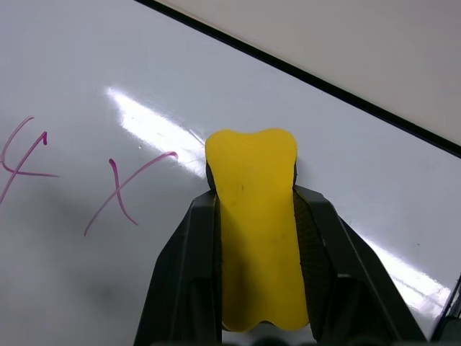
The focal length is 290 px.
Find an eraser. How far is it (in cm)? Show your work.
Pixel: (256, 231)
Edge pixels: (250, 133), (262, 321)
Size in pixels = √((262 − 250)² + (321 − 133)²) = 188 px
True size ≈ 6.3 cm
Distance from the camera = focal length × true size / size in pixels = 290 × 6.3 / 188 = 9.7 cm
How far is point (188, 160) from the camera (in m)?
0.136
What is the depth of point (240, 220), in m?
0.092
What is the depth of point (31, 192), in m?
0.139
